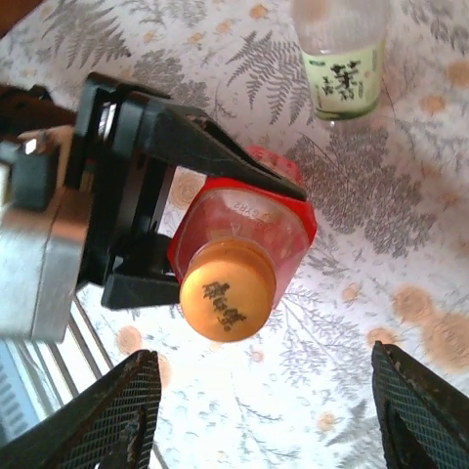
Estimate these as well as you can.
So is the orange cap at pixel (227, 290) left of the fingers, or right of them? Format: JSON
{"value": "left"}

Based on the wrist camera, what up or down move of the end effector aligns it with the orange cap at pixel (227, 290), in cm? Format: JSON Count down as positive.
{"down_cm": -0.6}

How far must the jaws travel forward to reach the level of the orange cap at pixel (227, 290), in cm? Format: JSON
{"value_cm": 2.5}

